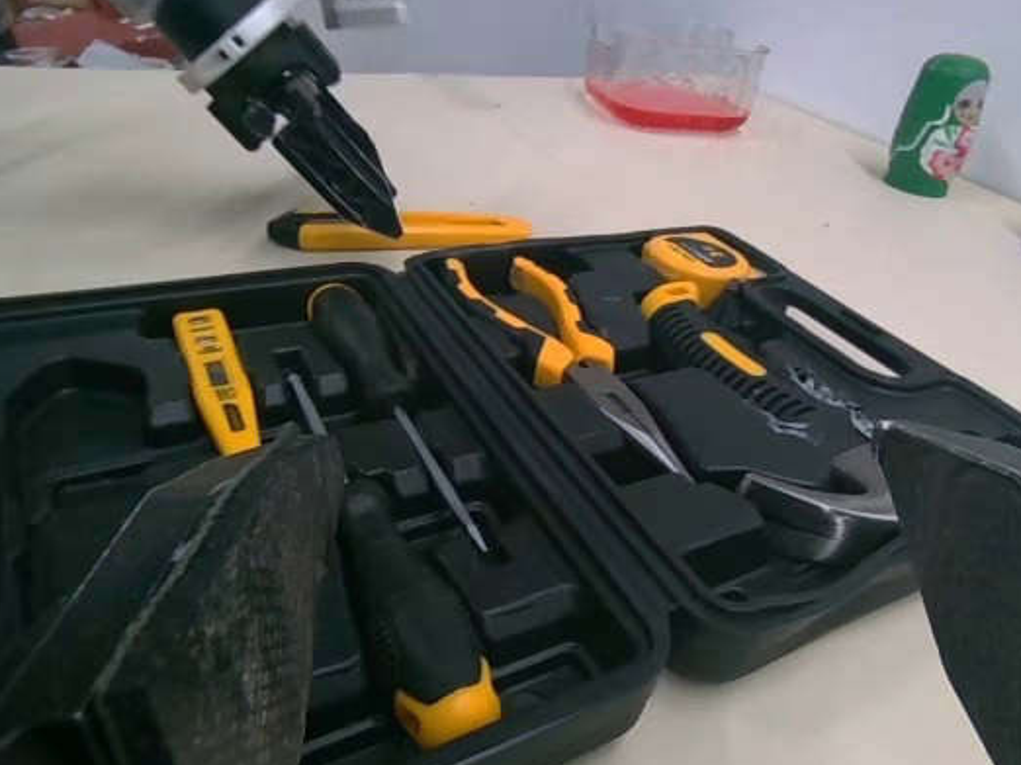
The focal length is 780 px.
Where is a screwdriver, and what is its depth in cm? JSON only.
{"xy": [421, 640], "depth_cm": 18.1}
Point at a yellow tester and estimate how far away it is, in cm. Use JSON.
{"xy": [221, 388], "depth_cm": 26.2}
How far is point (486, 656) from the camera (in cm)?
19.7
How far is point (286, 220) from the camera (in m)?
0.403
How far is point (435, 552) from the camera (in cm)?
21.4
